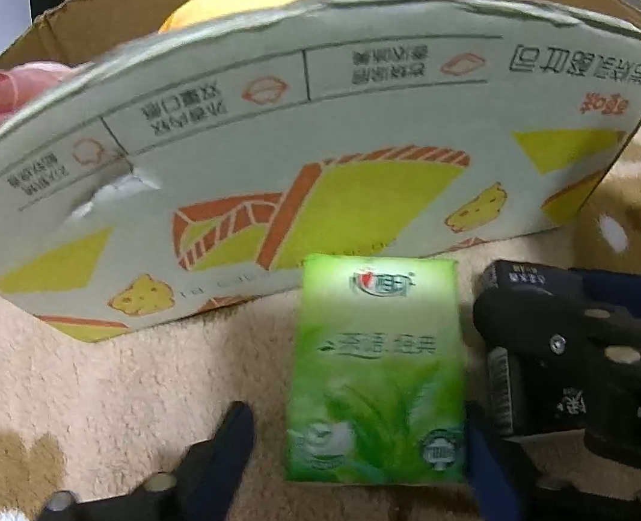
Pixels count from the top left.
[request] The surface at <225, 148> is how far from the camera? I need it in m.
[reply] 0.079 metres.
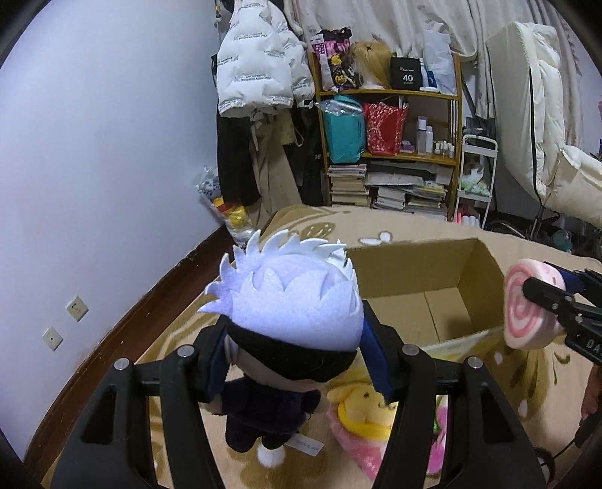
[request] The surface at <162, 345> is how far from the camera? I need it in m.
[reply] 0.335 metres.
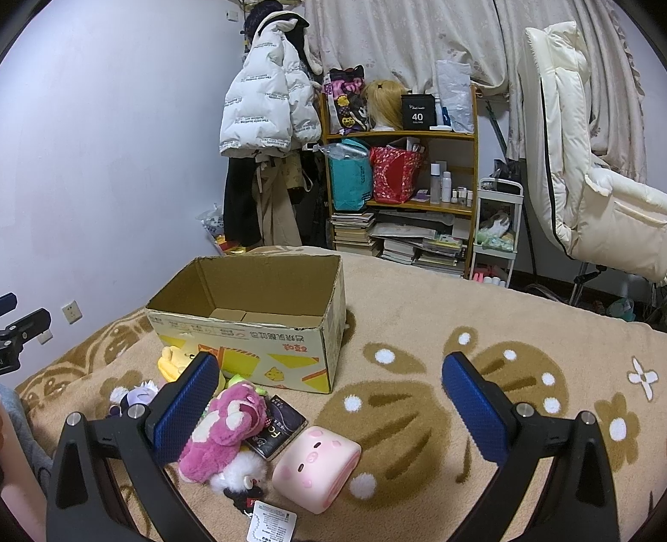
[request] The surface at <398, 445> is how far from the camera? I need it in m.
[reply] 0.224 metres.
